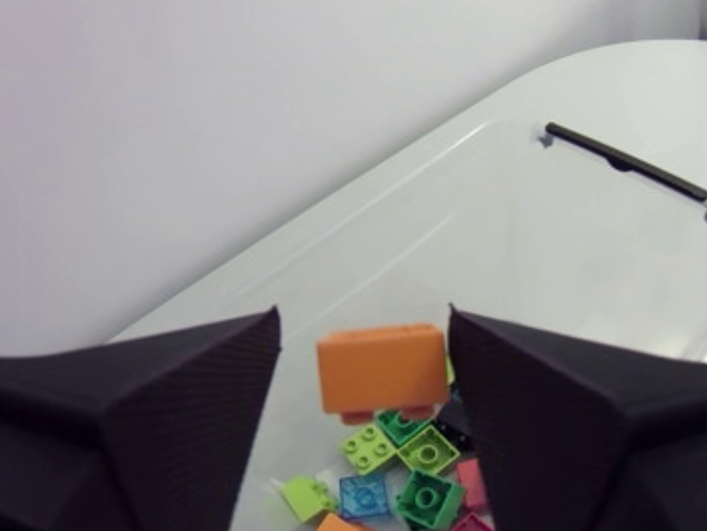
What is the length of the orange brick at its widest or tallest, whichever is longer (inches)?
1.2
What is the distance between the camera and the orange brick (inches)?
3.9
